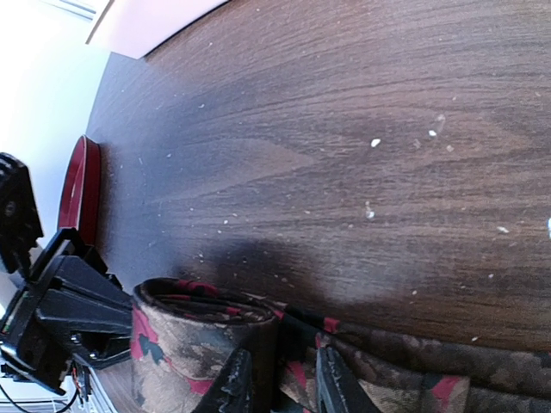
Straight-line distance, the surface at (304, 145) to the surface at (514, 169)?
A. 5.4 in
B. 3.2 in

B

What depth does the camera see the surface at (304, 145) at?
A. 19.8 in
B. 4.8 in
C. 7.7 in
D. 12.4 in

B

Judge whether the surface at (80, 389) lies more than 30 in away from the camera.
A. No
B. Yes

A

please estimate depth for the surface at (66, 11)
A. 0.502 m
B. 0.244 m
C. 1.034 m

A

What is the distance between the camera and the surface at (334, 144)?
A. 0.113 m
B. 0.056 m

A

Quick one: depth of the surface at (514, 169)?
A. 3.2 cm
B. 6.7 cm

B

